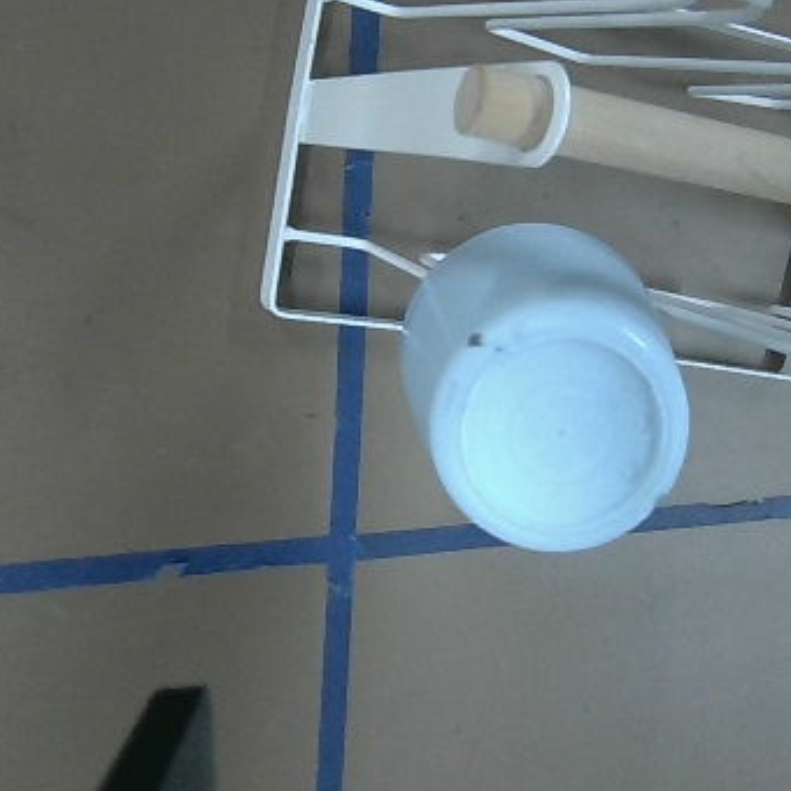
1. In terms of width, is the cup larger than 0.078 m?
No.
2. Assuming the wooden dowel stays put, should the cup be carried down or up in the picture to reach it?
Up.
